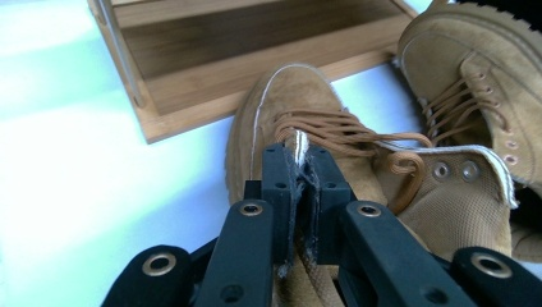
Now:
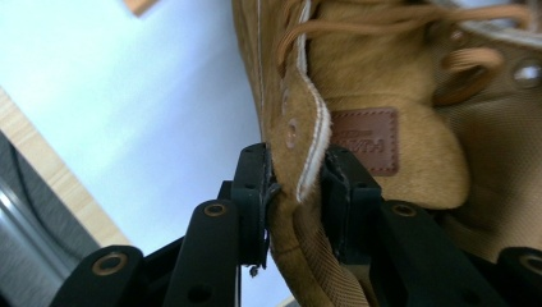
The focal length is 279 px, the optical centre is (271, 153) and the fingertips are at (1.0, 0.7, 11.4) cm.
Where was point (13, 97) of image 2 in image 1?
out of view
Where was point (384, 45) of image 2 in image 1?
[346, 168]
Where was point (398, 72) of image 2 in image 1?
[358, 183]
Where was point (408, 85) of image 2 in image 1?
[367, 192]
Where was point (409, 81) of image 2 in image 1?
[367, 190]
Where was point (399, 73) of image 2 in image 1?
[359, 184]
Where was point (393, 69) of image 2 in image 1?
[354, 181]
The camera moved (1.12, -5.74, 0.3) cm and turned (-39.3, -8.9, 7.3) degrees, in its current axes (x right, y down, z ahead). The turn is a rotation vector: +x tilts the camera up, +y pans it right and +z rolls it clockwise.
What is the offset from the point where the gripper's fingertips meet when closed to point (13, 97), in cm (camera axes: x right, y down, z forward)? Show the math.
In image 1: out of view, so can't triangulate
Estimated depth ≈ 21.9 cm
Right of the camera ≈ -20.5 cm
Down from the camera ≈ -4.4 cm
Offset = (right, down, depth) − fingertips = (-20.5, -4.4, 21.9) − (1.0, 0.7, 11.4) = (-21.5, -5.1, 10.5) cm
If I closed now, would that point be between the fingertips? no
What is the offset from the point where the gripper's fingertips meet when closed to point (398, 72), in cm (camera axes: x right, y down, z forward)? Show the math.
In image 1: (358, 183)
Lens distortion: small
Corrected for the turn = (358, 183) rotated by (39.3, 8.9, -7.3) degrees = (424, -55)
Parallax in y = -55 − 72 = -127 px
Pixels from centre = -55 − 153 = -208 px
Depth = (focal length × move down − pixels from centre × move ahead) ÷ parallax = (279 × (-5.74) − (-208) × 0.3) ÷ (-127) = (-1601.46 − (-62.4)) ÷ (-127) = -1539.06 ÷ (-127) = 12.1 cm
Right of the camera = (x − centre x) × depth ÷ focal length = (398 − 271) × 12.1 ÷ 279 = 5.5 cm
Down from the camera = (y − centre y) × depth ÷ focal length = (72 − 153) × 12.1 ÷ 279 = -3.5 cm
Offset = (right, down, depth) − fingertips = (5.5, -3.5, 12.1) − (1.0, 0.7, 11.4) = (4.5, -4.2, 0.7) cm
If I closed now, would that point be between the fingertips? no
